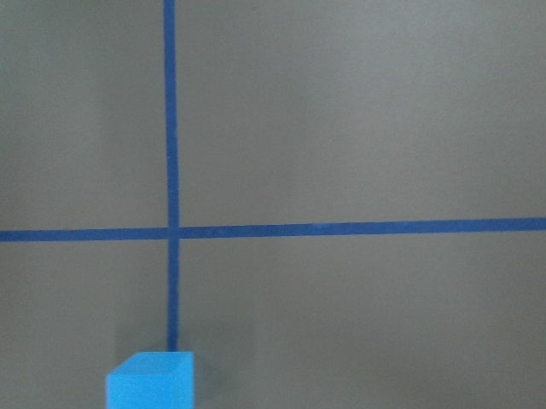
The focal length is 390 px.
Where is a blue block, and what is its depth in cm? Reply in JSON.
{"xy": [152, 379], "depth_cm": 28.3}
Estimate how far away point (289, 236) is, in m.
0.327
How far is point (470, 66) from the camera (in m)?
0.313
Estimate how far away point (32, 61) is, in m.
0.354
